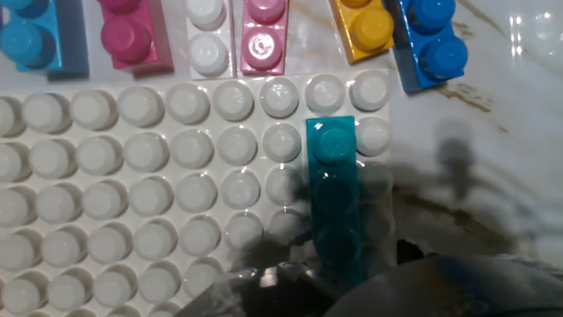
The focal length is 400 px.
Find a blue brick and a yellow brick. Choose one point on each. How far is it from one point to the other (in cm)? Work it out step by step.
Blue brick: at (431, 52), depth ≈ 25.5 cm
Yellow brick: at (364, 20), depth ≈ 26.7 cm
Gap across the image ≈ 4.7 cm
Depth gap = 26.7 − 25.5 = 1.2 cm
Total distance = √(gap across the image² + depth gap²) = √(4.7² + 1.2²) = 4.9 cm
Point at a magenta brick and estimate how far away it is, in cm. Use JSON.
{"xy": [135, 43], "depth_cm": 24.8}
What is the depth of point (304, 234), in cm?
28.9
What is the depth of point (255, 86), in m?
0.284
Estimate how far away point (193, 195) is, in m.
0.279
